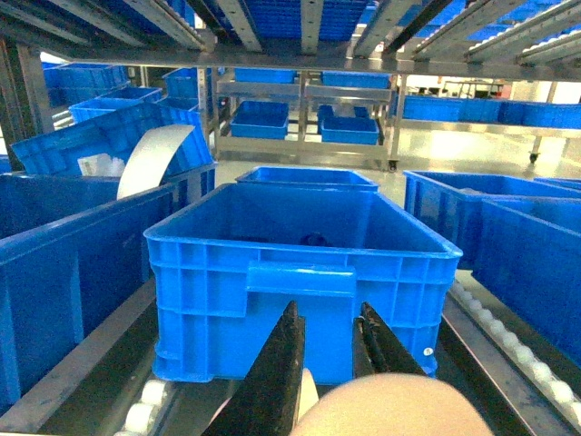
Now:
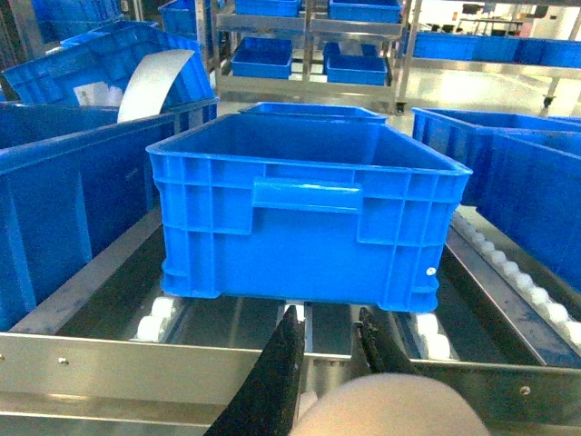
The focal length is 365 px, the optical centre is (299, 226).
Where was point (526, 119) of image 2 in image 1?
[513, 181]
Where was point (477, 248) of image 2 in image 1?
[474, 318]
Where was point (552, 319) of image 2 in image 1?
[556, 398]
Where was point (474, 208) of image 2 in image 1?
[469, 272]
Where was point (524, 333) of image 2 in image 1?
[527, 421]
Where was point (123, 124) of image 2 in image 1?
[122, 201]
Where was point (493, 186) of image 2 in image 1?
[486, 251]
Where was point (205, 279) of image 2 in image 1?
[198, 362]
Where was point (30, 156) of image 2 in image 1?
[29, 244]
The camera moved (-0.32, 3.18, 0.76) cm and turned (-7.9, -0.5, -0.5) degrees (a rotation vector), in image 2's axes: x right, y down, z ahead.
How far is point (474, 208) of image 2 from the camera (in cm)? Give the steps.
Match in image 1: (469, 272)
Lens distortion: small
Corrected for the turn = (469, 272) rotated by (7.9, 0.5, 0.5) degrees = (471, 223)
Shift in y = 223 − 208 = 15 px
Pixels from centre = 223 − 226 = -3 px
Depth = (focal length × move down − pixels from centre × move ahead) ÷ shift = (365 × 3.18 − (-3) × 0.76) ÷ 15 = (1160.7 − (-2.28)) ÷ 15 = 1162.98 ÷ 15 = 77.5 cm
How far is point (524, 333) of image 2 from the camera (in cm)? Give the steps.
Match in image 1: (527, 421)
Lens distortion: small
Corrected for the turn = (527, 421) rotated by (7.9, 0.5, 0.5) degrees = (516, 363)
Shift in y = 363 − 333 = 30 px
Pixels from centre = 363 − 226 = 137 px
Depth = (focal length × move down − pixels from centre × move ahead) ÷ shift = (365 × 3.18 − 137 × 0.76) ÷ 30 = (1160.7 − 104.12) ÷ 30 = 1056.58 ÷ 30 = 35.2 cm
